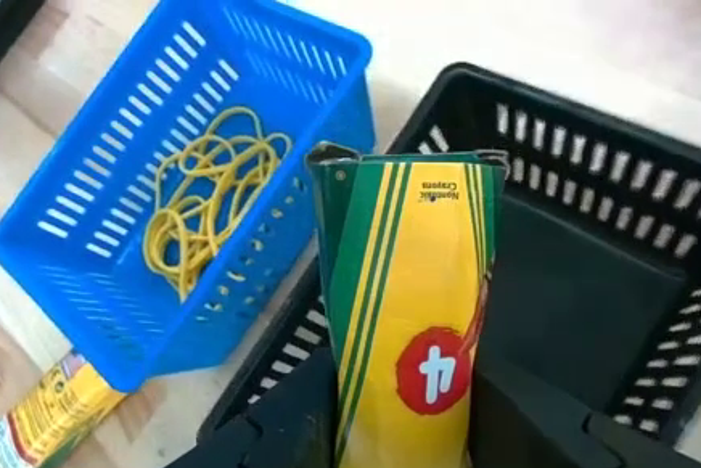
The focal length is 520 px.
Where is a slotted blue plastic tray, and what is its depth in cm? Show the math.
Position in the image: (219, 55)
Endpoints: (87, 101), (297, 255)
Apparent size = √((297 − 87)² + (255 − 101)²) = 260 px
Actual size ≈ 11.5 cm
Distance from the camera = focal length × actual size / apparent size = 520 × 11.5 / 260 = 23.0 cm
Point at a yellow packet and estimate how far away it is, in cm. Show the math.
Position in the image: (36, 435)
Endpoints: (19, 402), (69, 452)
Apparent size = √((69 − 19)² + (452 − 402)²) = 71 px
Actual size ≈ 3.3 cm
Distance from the camera = focal length × actual size / apparent size = 520 × 3.3 / 71 = 24.2 cm
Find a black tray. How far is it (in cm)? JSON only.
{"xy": [655, 232], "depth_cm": 17.2}
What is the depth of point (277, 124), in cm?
25.6
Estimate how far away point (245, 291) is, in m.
0.21
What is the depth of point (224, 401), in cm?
17.1
